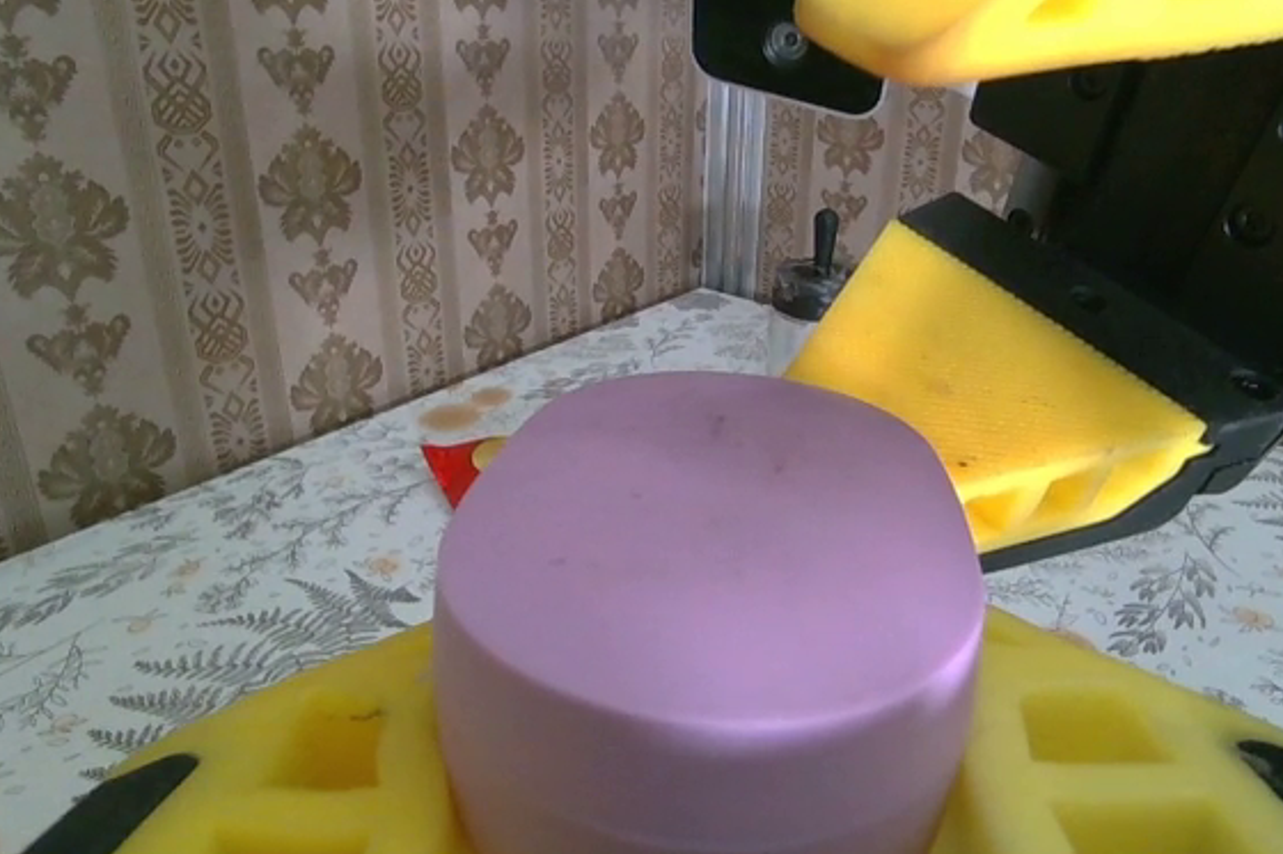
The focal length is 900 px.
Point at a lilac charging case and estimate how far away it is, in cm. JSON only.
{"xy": [713, 594], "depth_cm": 5.6}
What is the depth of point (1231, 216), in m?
0.13
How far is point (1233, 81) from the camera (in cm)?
12.2
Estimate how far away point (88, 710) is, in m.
0.36
